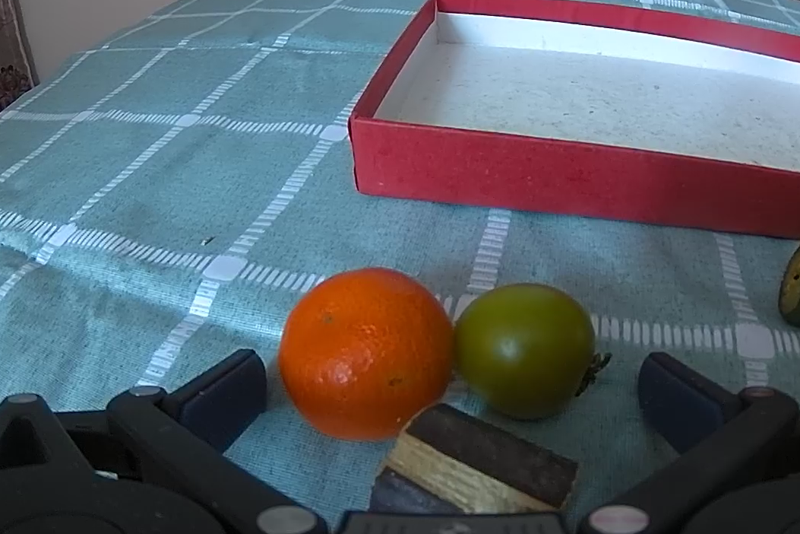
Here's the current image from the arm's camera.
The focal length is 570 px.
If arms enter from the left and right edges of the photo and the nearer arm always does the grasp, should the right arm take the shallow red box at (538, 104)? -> yes
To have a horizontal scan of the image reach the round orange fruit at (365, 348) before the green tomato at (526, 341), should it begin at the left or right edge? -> left
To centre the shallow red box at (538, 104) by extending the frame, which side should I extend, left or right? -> right
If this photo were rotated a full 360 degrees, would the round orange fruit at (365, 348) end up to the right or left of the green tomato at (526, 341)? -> left
